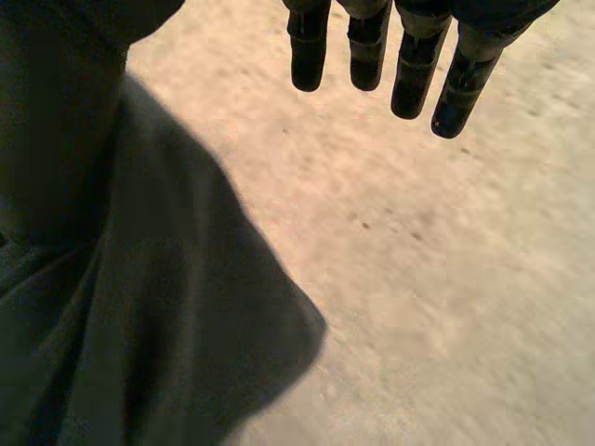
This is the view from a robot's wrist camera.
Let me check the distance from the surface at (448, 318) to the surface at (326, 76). Looks like 15.8 inches.
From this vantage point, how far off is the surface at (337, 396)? Its depth is about 20.5 inches.
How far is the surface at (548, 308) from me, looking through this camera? Estimated at 19.3 inches.
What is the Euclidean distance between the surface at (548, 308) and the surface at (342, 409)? About 12.3 inches.
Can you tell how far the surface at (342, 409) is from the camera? It's 20.4 inches away.
